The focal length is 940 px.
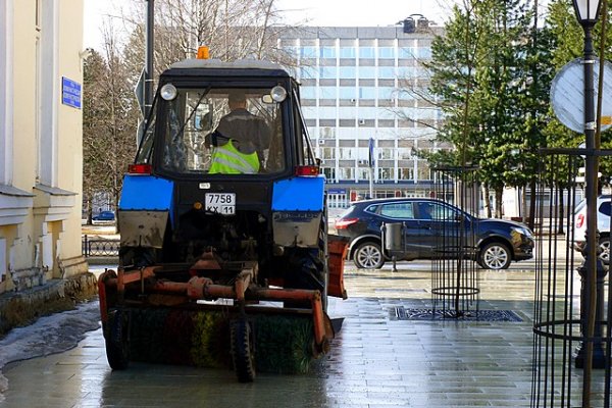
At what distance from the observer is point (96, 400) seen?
723 cm

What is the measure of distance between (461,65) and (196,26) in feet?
60.9

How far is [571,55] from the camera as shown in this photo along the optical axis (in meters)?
38.4

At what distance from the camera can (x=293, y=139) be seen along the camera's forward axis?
354 inches

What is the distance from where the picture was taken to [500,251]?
67.8 feet

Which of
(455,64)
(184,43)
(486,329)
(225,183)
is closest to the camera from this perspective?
(225,183)

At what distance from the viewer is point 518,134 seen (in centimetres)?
4069

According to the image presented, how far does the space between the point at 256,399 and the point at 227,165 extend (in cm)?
259

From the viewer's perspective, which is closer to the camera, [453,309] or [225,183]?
[225,183]

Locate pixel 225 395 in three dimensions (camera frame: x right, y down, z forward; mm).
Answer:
(-636, 1518, 7465)

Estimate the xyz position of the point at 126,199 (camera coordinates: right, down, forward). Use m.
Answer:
(-1.66, -0.04, 8.70)

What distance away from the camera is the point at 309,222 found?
8.48m

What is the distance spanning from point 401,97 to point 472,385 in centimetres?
6102

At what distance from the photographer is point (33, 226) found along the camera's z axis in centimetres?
1141

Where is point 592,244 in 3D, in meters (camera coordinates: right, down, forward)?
(1.56, 0.22, 5.13)

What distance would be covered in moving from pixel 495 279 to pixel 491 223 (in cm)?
279

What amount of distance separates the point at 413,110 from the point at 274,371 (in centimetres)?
5504

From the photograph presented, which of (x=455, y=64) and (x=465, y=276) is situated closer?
(x=465, y=276)

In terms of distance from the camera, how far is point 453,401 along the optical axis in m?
7.31

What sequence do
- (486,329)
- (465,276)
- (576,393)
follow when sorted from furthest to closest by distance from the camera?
(465,276)
(486,329)
(576,393)

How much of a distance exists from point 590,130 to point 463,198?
747 cm

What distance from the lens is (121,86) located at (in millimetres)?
36438
